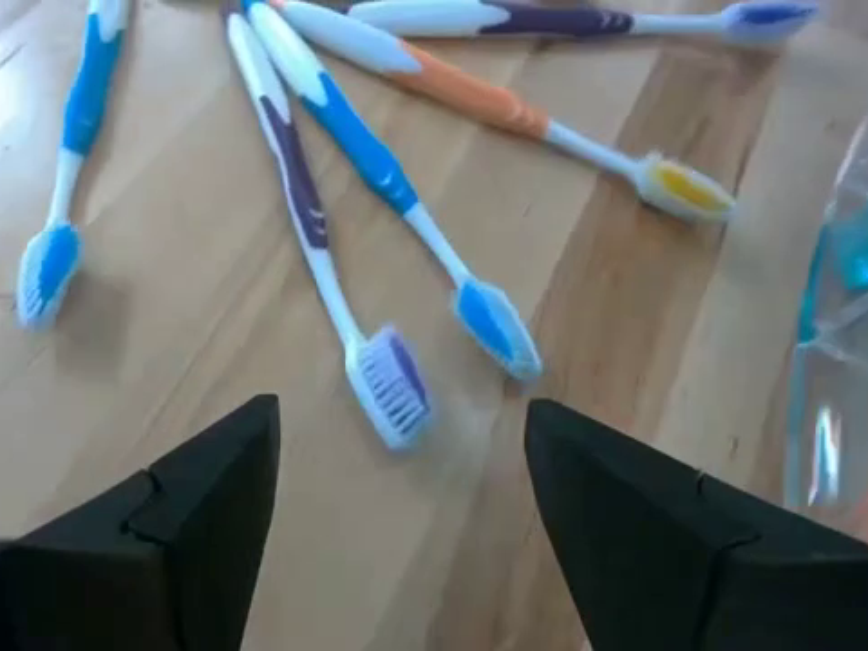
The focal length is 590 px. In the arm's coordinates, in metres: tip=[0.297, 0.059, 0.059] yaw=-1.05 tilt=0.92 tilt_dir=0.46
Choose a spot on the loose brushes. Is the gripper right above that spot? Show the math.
Loose brushes: pixel (398, 415)
Spot straight below the gripper: (374, 508)
Gap right in the image ≈ 0.005 m
Gap up in the image ≈ 0.021 m
Image right, in the arm's axes = (cos(yaw), sin(yaw)) = (cos(-1.05), sin(-1.05)) = (0.498, -0.867)
Image up, in the arm's axes = (-sin(yaw), cos(yaw)) = (0.867, 0.498)
Move = gap right × image right + gap up × image up = 0.005 × (0.498, -0.867) + 0.021 × (0.867, 0.498) = (0.021, 0.006) m
New position = tip + move = (0.297, 0.059) + (0.021, 0.006) = (0.318, 0.065) m
Length of the move = √(0.021² + 0.006²) = 0.022 m
Lined up (within 0.02 m)? 0.022 ≥ 0.02, so no
